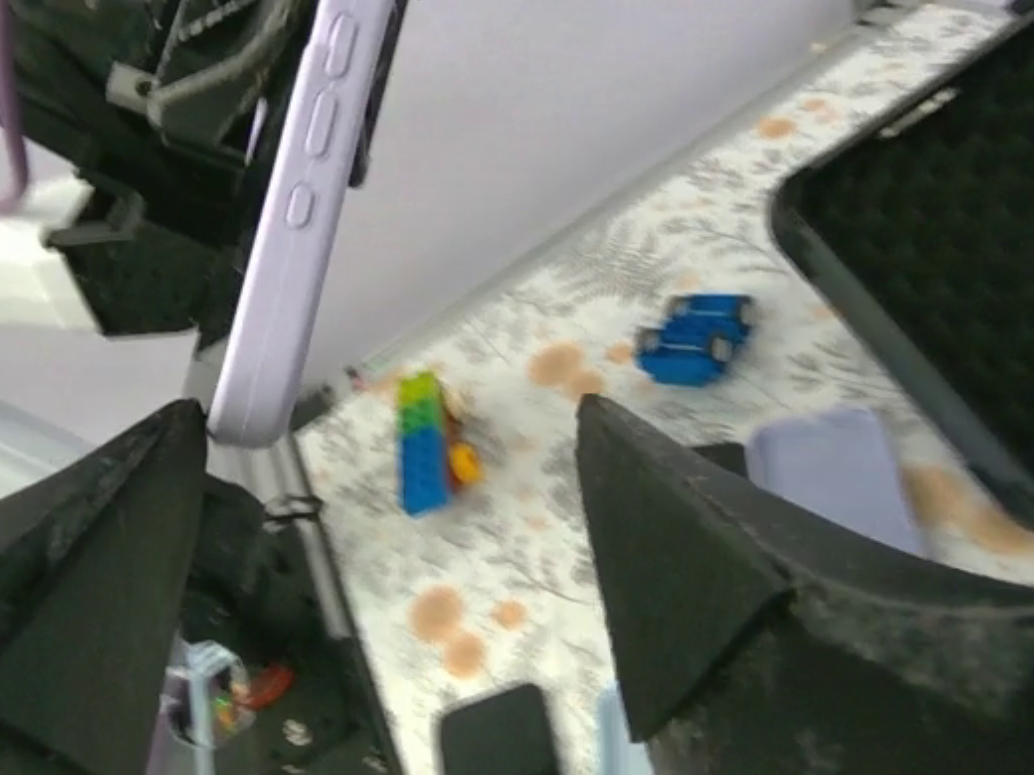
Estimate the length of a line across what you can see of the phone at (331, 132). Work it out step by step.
Real size: about 1.2 cm
Edges: (285, 120), (358, 139)
Size in pixels = sqrt((358 - 285)^2 + (139 - 120)^2) = 75 px
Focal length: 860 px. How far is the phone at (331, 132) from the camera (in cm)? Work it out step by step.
Depth = focal length * real size / size in pixels = 860 * 1.2 / 75 = 13.8 cm
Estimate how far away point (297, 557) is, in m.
0.675
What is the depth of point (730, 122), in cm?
81.7
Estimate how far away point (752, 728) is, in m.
0.075
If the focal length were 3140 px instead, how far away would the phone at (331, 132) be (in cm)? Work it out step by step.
Depth = focal length * real size / size in pixels = 3140 * 1.2 / 75 = 50.2 cm
